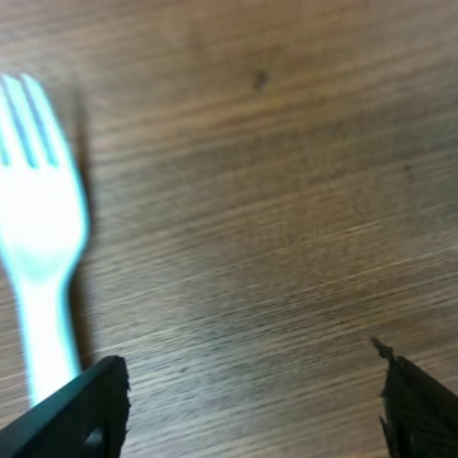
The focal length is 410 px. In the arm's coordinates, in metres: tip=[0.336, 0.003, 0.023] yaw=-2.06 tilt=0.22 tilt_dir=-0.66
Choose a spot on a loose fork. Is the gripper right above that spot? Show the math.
Loose fork: at (36, 242)
Going straight down, the gripper lands at: (251, 305)
Gap right in the picture ≈ -0.065 m
Gap up in the picture ≈ 0.021 m
Picture right, in the arm's axes = (cos(yaw), sin(yaw)) = (cos(-2.06), sin(-2.06)) = (-0.470, -0.883)
Picture up, in the arm's axes = (-sin(yaw), cos(yaw)) = (0.883, -0.470)
Move = gap right · picture right + gap up · picture up = -0.065 · (-0.470, -0.883) + 0.021 · (0.883, -0.470) = (0.049, 0.048) m
Target = tip + move = (0.336, 0.003) + (0.049, 0.048) = (0.385, 0.051) m
Distance to move = √(0.049² + 0.048²) = 0.069 m
Lined up (within 0.02 m)? 0.069 ≥ 0.02, so no
